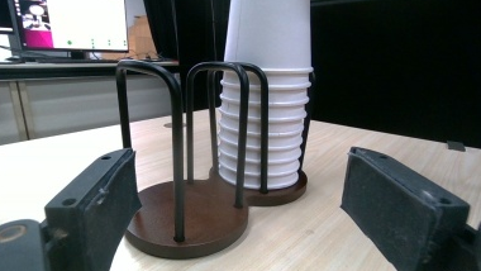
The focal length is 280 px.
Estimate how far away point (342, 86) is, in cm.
81.9
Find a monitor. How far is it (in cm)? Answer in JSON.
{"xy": [71, 22], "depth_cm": 157.7}
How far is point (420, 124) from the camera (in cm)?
70.3
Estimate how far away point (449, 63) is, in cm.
64.0
